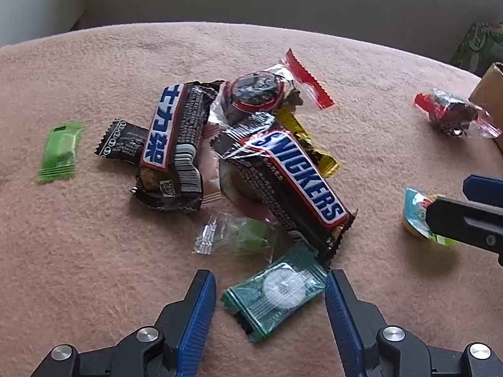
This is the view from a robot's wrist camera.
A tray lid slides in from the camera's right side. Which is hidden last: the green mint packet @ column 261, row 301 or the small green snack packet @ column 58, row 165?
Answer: the small green snack packet
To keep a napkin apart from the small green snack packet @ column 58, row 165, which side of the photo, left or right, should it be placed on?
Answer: right
